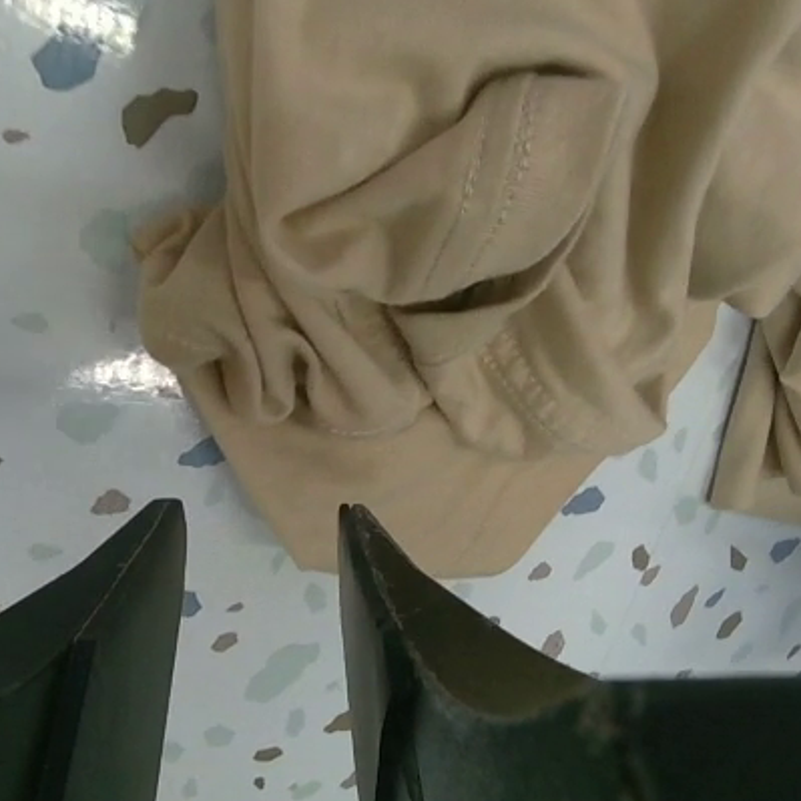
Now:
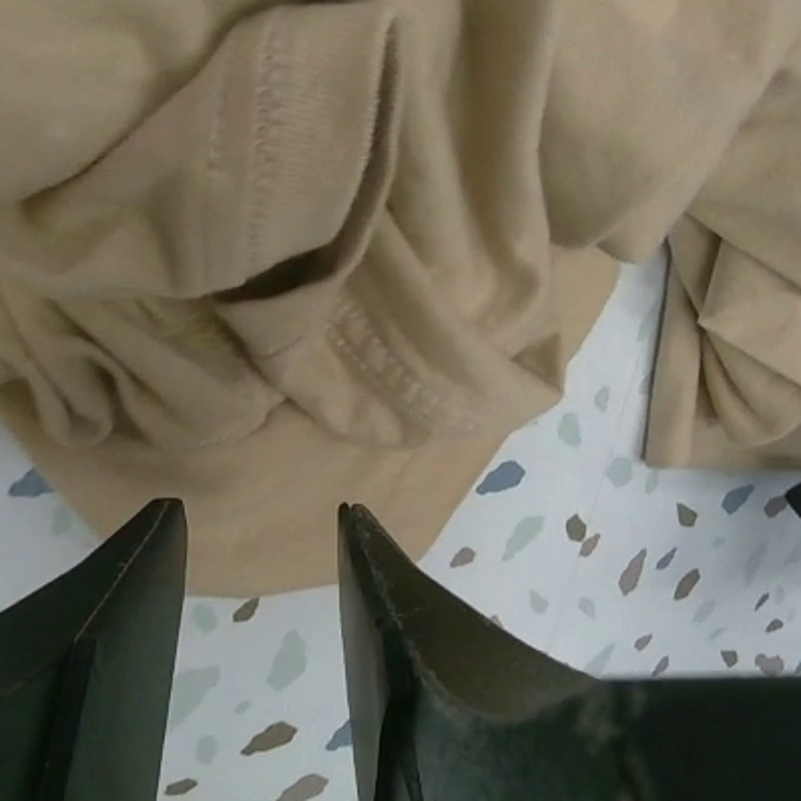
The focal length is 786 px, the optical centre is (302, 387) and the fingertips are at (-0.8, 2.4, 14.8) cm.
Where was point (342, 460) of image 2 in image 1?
[460, 465]
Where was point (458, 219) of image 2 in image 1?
[620, 263]
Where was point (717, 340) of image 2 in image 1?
[794, 397]
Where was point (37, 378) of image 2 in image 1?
[251, 358]
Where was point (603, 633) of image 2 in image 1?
[649, 661]
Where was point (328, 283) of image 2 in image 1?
[511, 304]
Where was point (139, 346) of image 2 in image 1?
[338, 341]
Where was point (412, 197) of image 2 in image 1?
[590, 240]
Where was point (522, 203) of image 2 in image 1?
[676, 255]
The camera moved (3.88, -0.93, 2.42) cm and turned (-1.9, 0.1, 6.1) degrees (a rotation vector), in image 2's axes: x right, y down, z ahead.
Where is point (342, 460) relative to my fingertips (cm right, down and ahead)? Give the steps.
Same point in image 1: (460, 465)
Lens distortion: small
With the camera's turn undone = (460, 465) rotated by (1.9, -0.1, -6.1) degrees = (464, 422)
Disparity in x = 464 - 342 = 122 px
Pixels from centre = 464 - 302 = 162 px
Depth = (focal length * move right - pixels from centre * move ahead) / disparity = (786 * 3.88 - 162 * 2.42) / 122 = (3049.68 - 392.04) / 122 = 2657.64 / 122 = 21.8 cm
Right of the camera = (x - centre x) * depth / focal length = (342 - 302) * 21.8 / 786 = 1.1 cm
Down from the camera = (y - centre y) * depth / focal length = (460 - 387) * 21.8 / 786 = 2.0 cm
Offset = (right, down, depth) - fingertips = (1.1, 2.0, 21.8) - (-0.8, 2.4, 14.8) = (1.9, -0.4, 7.0) cm
If I closed now, would that point be between the fingertips? no
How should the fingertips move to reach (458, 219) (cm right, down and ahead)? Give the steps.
Same point in image 1: (620, 263)
Lens distortion: small
With the camera's turn undone = (620, 263) rotated by (1.9, -0.1, -6.1) degrees = (604, 203)
Disparity in x = 604 - 458 = 146 px
Pixels from centre = 604 - 302 = 302 px
Depth = (focal length * move right - pixels from centre * move ahead) / disparity = (786 * 3.88 - 302 * 2.42) / 146 = (3049.68 - 730.84) / 146 = 2318.84 / 146 = 15.9 cm
Right of the camera = (x - centre x) * depth / focal length = (458 - 302) * 15.9 / 786 = 3.2 cm
Down from the camera = (y - centre y) * depth / focal length = (219 - 387) * 15.9 / 786 = -3.4 cm
Offset = (right, down, depth) - fingertips = (3.2, -3.4, 15.9) - (-0.8, 2.4, 14.8) = (4.0, -5.8, 1.1) cm
If I closed now, would that point be between the fingertips? no
